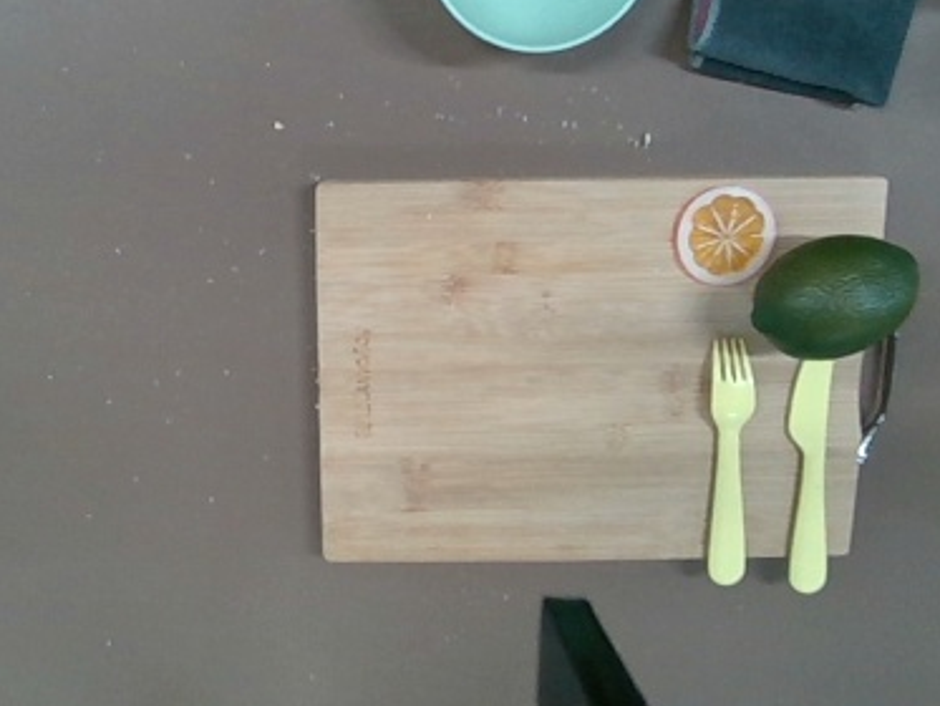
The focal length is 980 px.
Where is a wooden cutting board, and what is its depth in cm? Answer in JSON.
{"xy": [517, 331], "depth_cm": 57.5}
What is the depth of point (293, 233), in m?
0.580
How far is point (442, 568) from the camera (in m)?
0.622
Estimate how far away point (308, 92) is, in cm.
56.3
